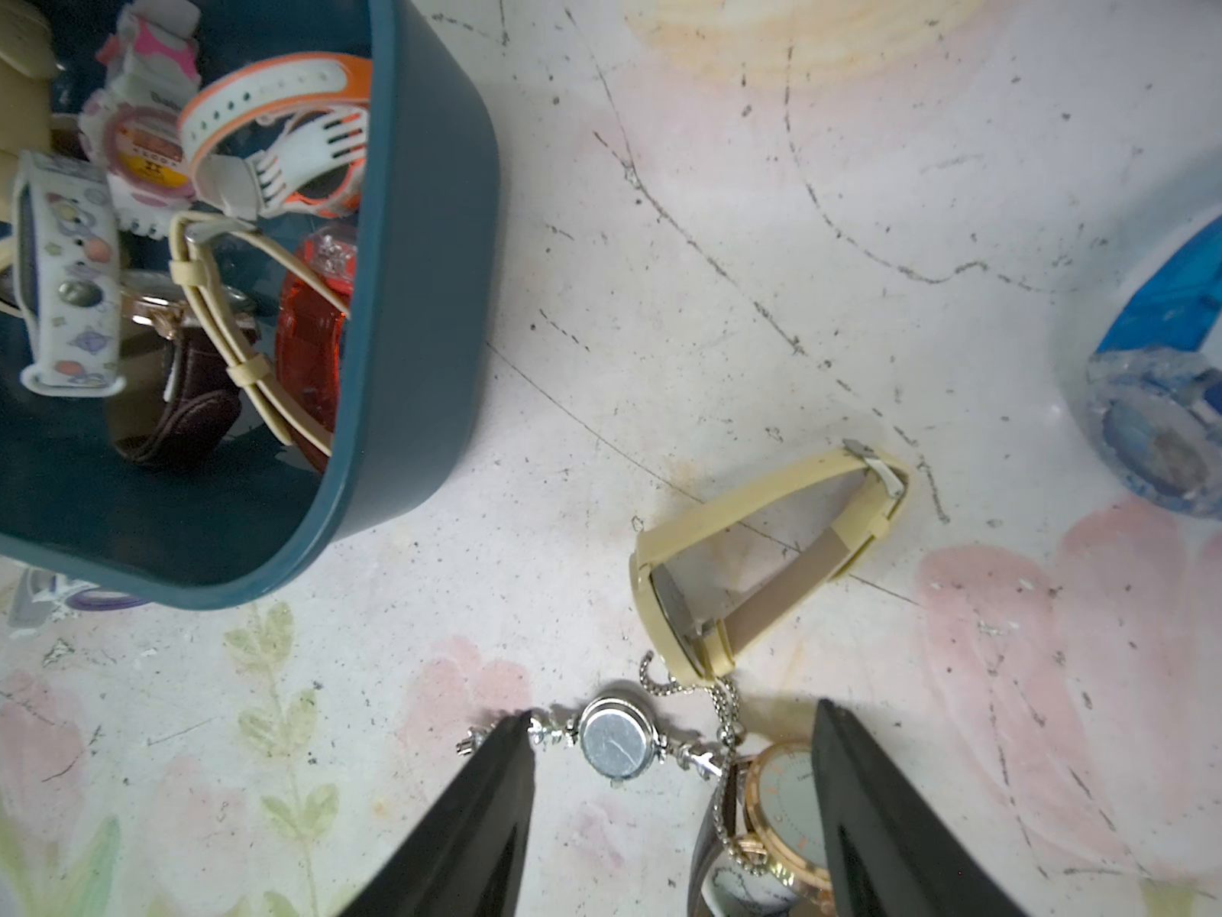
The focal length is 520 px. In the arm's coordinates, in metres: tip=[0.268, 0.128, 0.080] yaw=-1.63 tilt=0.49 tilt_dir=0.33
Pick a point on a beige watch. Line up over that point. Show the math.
Beige watch: at (709, 647)
Spot straight below the gripper: (706, 644)
Gap right in the picture ≈ 0.000 m
Gap up in the picture ≈ -0.002 m
Picture right, in the arm's axes = (cos(yaw), sin(yaw)) = (cos(-1.63), sin(-1.63)) = (-0.059, -0.998)
Picture up, in the arm's axes = (-sin(yaw), cos(yaw)) = (0.998, -0.059)
Move = gap right × picture right + gap up × picture up = 0.000 × (-0.059, -0.998) + (-0.002) × (0.998, -0.059) = (-0.002, 0.000) m
Goal = tip + move = (0.268, 0.128) + (-0.002, 0.000) = (0.266, 0.128) m
Distance to move = √((-0.002)² + 0.000²) = 0.002 m
Lined up before moving (within 0.02 m)? 0.002 < 0.02, so yes
